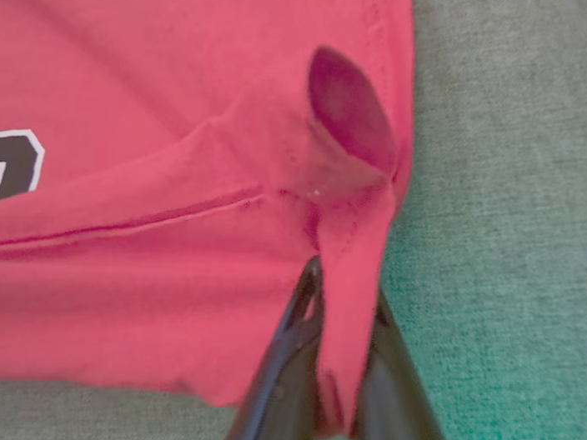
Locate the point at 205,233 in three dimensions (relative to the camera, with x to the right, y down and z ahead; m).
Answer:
(-0.025, 0.004, 0.123)

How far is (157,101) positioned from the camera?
0.150 metres

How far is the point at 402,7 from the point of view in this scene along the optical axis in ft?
0.433

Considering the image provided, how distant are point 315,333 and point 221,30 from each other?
0.404 feet

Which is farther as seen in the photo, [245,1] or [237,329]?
[245,1]

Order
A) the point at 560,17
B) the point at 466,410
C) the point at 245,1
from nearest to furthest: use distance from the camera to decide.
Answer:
the point at 466,410
the point at 560,17
the point at 245,1

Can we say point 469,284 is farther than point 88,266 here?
No

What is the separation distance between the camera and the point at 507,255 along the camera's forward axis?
105 millimetres

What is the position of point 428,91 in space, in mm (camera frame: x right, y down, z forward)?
(42, -40, 124)

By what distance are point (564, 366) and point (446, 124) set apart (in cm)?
7.3

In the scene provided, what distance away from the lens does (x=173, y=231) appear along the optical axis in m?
0.126

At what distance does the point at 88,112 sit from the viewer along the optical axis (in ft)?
0.529

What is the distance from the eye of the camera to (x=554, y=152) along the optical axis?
0.108 m

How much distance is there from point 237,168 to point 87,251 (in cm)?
5.5

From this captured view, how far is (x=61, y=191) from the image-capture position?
0.141 metres

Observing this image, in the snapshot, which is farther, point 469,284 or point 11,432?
point 11,432

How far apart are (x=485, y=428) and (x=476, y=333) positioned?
0.91 inches

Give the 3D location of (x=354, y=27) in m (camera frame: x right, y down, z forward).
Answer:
(0.021, -0.065, 0.139)

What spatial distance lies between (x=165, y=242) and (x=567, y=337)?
0.114 m

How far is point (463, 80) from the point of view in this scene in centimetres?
12.2

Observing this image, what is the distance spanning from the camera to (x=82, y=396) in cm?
12.9

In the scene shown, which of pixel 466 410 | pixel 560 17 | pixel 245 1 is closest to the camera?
pixel 466 410

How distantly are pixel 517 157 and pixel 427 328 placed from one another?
0.179 feet
